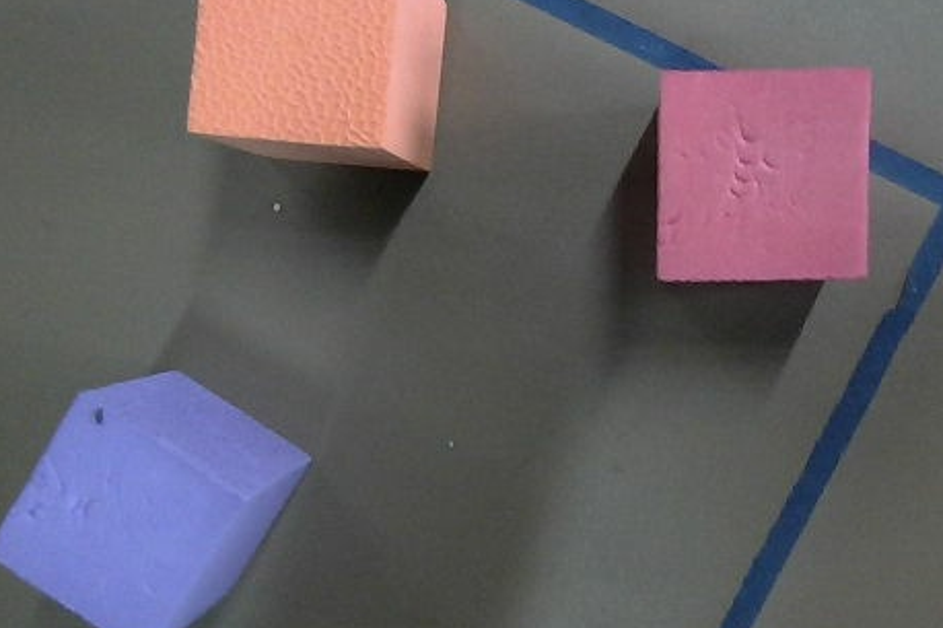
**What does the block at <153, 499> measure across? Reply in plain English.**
7.6 cm wide.

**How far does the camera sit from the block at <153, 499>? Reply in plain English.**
The depth is 28.6 cm.

